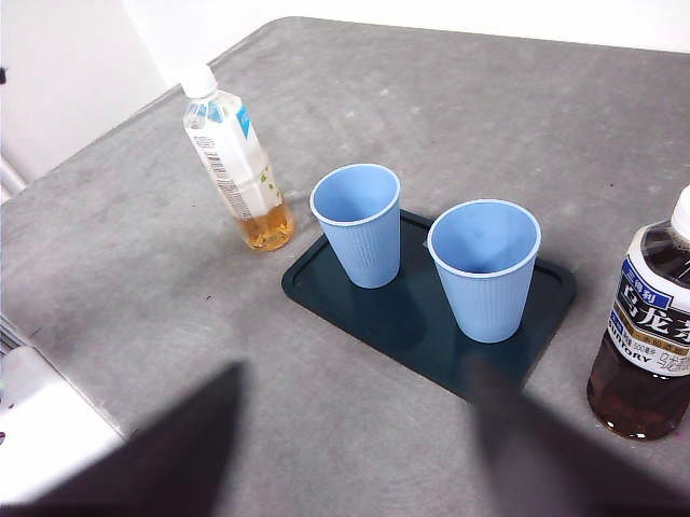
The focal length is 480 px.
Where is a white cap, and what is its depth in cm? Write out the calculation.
Pixel: (199, 83)
Endpoints: (182, 89), (212, 74)
Apparent span = √((212 − 182)² + (89 − 74)²) = 34 px
Physical span ≈ 3.1 cm
Depth = focal length × physical span / apparent span = 480 × 3.1 / 34 = 43.8 cm
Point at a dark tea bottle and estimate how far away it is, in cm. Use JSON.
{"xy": [638, 387], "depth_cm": 30.9}
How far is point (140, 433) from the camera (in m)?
0.091
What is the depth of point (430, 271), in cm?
49.6
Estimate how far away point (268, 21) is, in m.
1.045
